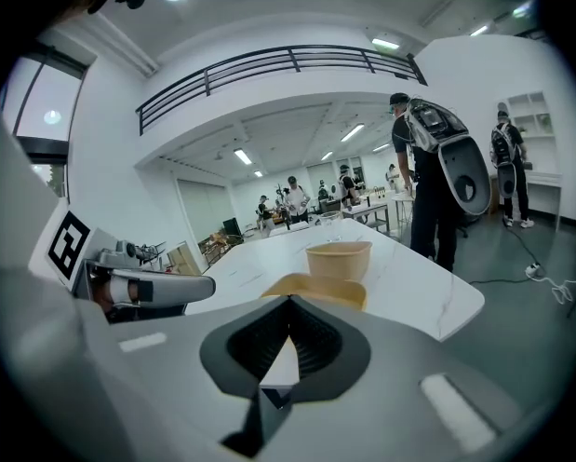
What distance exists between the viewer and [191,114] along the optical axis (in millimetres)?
1574

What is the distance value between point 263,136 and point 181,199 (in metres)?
2.669

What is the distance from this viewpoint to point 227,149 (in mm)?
3312

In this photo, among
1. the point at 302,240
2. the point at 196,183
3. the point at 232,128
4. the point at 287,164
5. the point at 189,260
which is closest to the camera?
the point at 302,240

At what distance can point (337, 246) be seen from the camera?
1.124 ft

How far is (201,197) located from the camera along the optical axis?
4265 millimetres

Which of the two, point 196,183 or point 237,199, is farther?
point 237,199

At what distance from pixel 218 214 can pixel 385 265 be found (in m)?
5.570

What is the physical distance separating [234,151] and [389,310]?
365.6 centimetres

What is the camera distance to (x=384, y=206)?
206.2 centimetres

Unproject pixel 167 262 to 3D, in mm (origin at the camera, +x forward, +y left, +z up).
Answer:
(2129, 2248, -584)

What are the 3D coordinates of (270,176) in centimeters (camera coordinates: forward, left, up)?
(501.5, 66.4, 202.8)

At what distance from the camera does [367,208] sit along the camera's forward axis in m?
2.022

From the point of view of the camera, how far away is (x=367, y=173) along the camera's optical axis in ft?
14.936

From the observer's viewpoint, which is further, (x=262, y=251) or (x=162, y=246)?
(x=162, y=246)

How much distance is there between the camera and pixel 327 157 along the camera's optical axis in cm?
483.1

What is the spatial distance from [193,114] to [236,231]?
403.5 centimetres

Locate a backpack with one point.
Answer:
(465,169)
